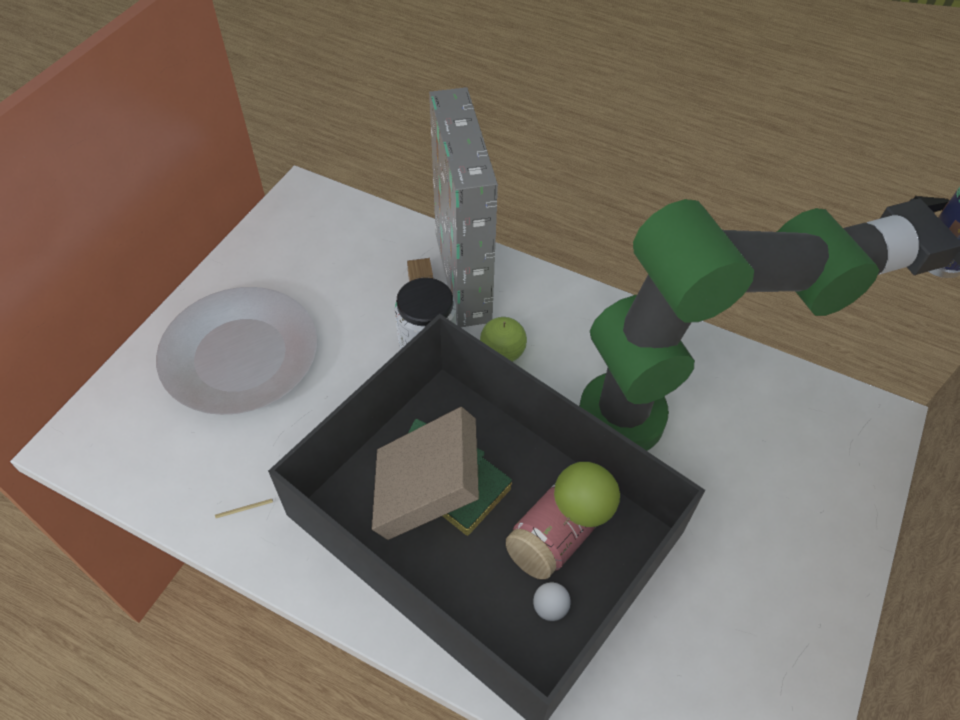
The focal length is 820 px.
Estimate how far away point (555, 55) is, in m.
2.92
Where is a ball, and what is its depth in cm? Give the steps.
Pixel: (552, 601)
Endpoints: (552, 583), (552, 620)
Size in pixels = 620 − 583 = 37 px
True size ≈ 4.1 cm
Distance from the camera = focal length × true size ÷ size in pixels = 820 × 4.1 ÷ 37 = 90.9 cm
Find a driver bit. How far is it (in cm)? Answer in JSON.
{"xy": [243, 508], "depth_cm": 103.9}
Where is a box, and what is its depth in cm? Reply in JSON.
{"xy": [464, 204], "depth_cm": 101.6}
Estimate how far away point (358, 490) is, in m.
1.06
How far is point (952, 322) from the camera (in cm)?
223.3
